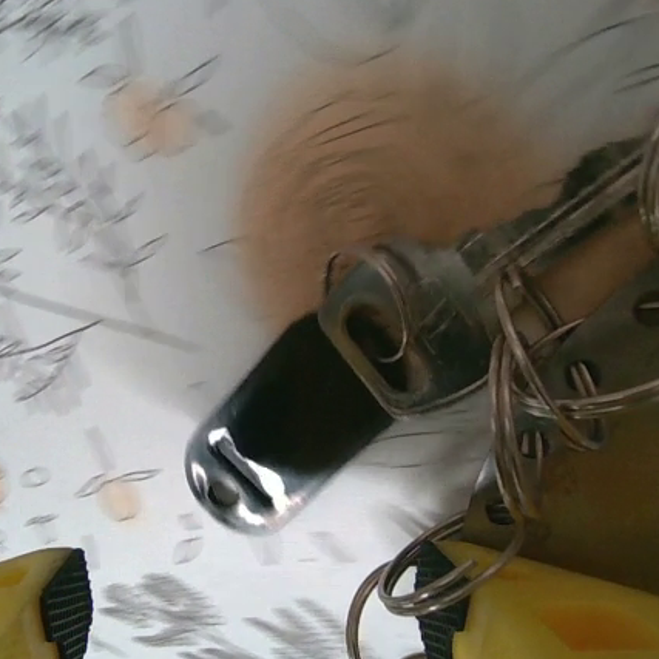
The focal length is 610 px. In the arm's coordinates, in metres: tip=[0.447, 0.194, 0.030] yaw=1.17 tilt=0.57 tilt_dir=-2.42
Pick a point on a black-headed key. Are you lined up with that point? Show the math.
Black-headed key: at (281, 422)
Spot straight below the gripper: (298, 527)
Offset right in the picture ≈ -0.003 m
Offset up in the picture ≈ 0.019 m
Picture right, in the arm's axes = (cos(yaw), sin(yaw)) = (cos(1.17), sin(1.17)) = (0.390, 0.921)
Picture up, in the arm's axes = (-sin(yaw), cos(yaw)) = (-0.921, 0.390)
Move = offset right × picture right + offset up × picture up = -0.003 × (0.390, 0.921) + 0.019 × (-0.921, 0.390) = (-0.019, 0.005) m
New position = tip + move = (0.447, 0.194) + (-0.019, 0.005) = (0.428, 0.199) m
Length of the move = √((-0.019)² + 0.005²) = 0.01965 m
Lined up (within 0.02 m)? 0.01965 < 0.02, so yes
